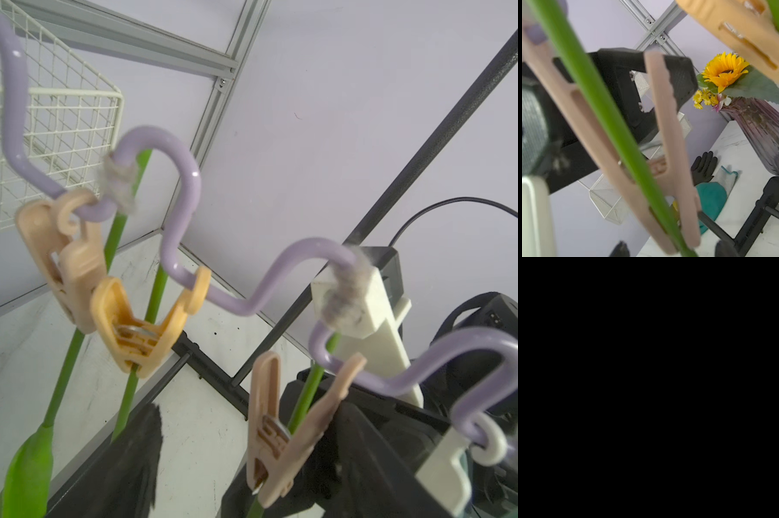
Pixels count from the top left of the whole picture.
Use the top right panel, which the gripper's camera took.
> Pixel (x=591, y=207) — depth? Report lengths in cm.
73.0 cm
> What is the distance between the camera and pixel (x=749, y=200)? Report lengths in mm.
514 mm
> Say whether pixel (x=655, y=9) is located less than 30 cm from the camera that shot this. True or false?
false
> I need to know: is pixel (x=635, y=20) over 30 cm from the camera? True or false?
true
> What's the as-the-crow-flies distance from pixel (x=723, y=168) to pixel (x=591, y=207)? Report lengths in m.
0.411 m
